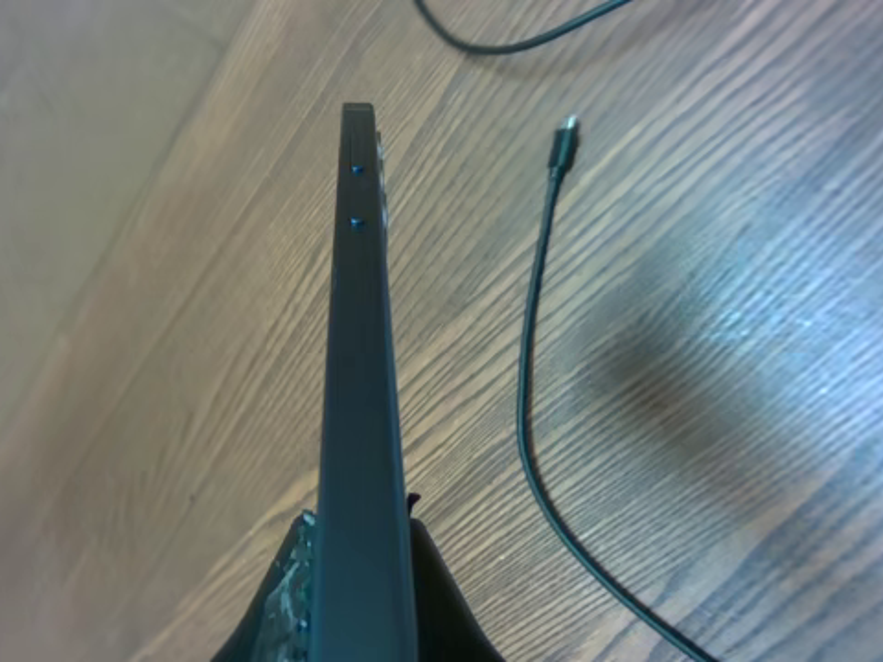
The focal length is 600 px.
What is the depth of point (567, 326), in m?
0.295
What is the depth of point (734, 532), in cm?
23.6
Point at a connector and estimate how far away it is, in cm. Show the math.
Position in the image: (565, 140)
Opposite edges: (559, 175), (572, 116)
Span in the image = √((572 - 559)² + (175 - 116)²) = 60 px
Actual span ≈ 3.2 cm
Distance = focal length × actual span / span in the image = 600 × 3.2 / 60 = 32.0 cm
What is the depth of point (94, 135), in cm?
55.5
